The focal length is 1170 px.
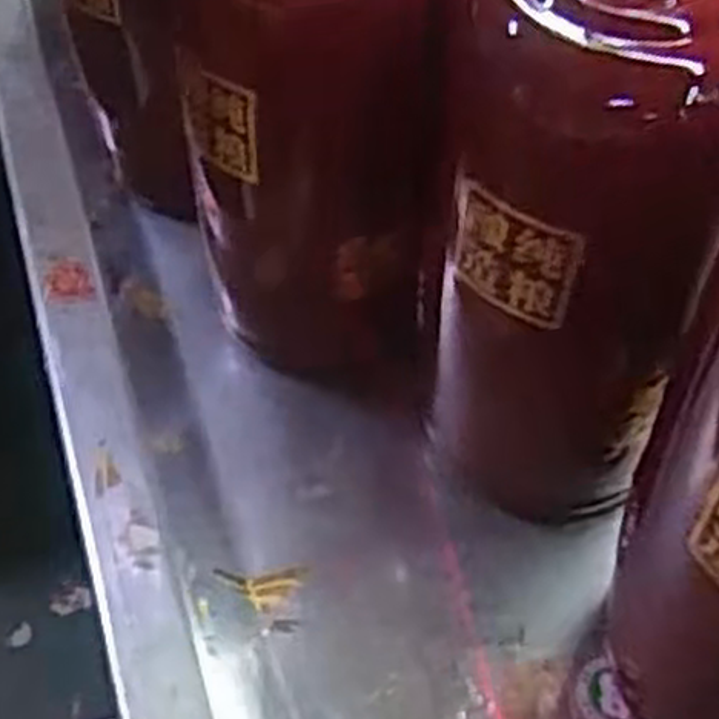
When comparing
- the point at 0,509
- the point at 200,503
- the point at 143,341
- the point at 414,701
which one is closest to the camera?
the point at 414,701

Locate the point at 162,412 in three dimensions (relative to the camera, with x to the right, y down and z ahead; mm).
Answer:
(-64, 17, 380)

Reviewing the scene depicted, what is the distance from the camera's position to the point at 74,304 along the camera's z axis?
0.409m

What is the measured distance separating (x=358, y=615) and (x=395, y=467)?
49mm

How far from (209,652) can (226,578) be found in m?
0.023

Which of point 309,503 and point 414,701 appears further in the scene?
point 309,503

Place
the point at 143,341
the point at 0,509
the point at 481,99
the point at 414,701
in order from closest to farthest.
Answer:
the point at 481,99 → the point at 414,701 → the point at 143,341 → the point at 0,509

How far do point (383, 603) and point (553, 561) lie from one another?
0.051m

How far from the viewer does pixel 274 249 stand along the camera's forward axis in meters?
0.405

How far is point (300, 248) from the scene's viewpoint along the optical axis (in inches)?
15.62

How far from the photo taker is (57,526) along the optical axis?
4.002ft

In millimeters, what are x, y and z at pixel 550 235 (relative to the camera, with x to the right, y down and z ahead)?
(43, -28, 268)

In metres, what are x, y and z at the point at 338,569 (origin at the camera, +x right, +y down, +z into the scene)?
(-0.007, 0.060, 0.353)

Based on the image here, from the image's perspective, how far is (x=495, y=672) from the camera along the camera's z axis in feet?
1.091

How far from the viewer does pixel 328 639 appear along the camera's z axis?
338 mm

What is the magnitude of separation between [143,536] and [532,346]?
127 mm

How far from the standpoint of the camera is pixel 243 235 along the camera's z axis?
41.7 centimetres

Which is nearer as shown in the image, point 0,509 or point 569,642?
point 569,642

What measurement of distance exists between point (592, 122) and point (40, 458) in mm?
1035

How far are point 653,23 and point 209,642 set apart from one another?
0.201 metres

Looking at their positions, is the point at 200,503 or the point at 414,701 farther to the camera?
the point at 200,503

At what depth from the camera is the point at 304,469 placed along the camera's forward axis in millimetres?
372

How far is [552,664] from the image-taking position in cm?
33.4
